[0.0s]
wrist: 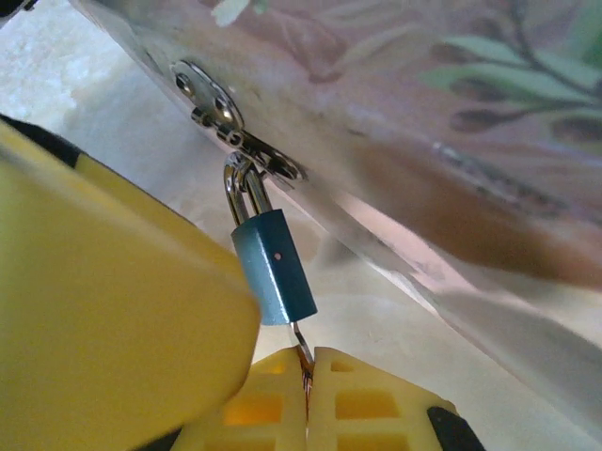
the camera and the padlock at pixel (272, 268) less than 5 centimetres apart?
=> No
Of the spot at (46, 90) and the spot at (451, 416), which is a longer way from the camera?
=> The spot at (46, 90)
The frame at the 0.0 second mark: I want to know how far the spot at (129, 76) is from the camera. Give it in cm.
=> Approx. 25.1 centimetres
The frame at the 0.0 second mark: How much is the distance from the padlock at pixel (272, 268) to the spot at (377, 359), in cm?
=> Approx. 4.8 centimetres
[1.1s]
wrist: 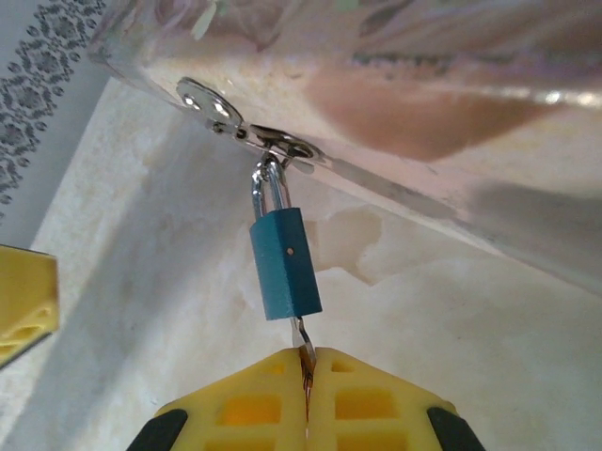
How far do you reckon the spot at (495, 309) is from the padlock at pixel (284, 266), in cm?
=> Approx. 5.8 centimetres
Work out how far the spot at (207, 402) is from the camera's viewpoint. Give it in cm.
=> Approx. 6.6 centimetres
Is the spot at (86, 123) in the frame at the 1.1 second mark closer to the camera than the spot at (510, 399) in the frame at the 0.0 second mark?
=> No
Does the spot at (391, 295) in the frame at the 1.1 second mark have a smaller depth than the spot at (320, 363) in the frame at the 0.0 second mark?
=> No
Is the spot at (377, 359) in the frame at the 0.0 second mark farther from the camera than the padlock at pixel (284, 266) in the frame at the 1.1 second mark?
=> Yes
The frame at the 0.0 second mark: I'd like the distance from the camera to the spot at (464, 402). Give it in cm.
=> Approx. 9.4 centimetres
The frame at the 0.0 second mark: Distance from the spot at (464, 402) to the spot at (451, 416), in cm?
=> Approx. 3.9 centimetres
